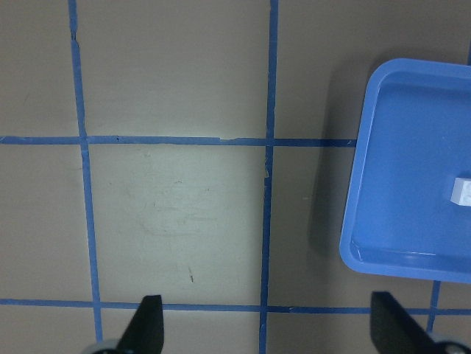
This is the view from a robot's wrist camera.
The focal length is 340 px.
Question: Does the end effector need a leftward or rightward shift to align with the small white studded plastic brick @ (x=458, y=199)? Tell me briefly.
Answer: Easy: right.

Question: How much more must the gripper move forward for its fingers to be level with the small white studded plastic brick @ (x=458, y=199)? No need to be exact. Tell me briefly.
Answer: The small white studded plastic brick @ (x=458, y=199): 0.28 meters.

